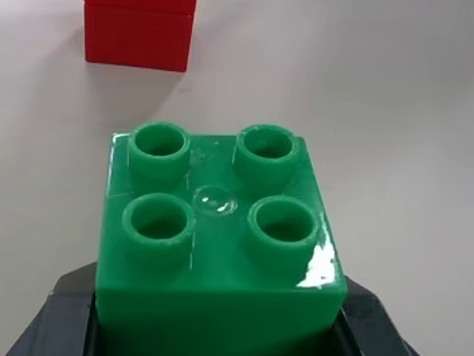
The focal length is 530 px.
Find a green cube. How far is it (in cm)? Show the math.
Position in the image: (220, 280)
Endpoints: (97, 270), (341, 273)
Size in the image = √((341 - 97)² + (273 - 270)²) = 244 px
Actual size ≈ 3.1 cm
Distance = focal length × actual size / size in the image = 530 × 3.1 / 244 = 6.7 cm
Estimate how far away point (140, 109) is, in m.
0.167
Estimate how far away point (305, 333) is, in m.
0.071
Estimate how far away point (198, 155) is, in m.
0.084
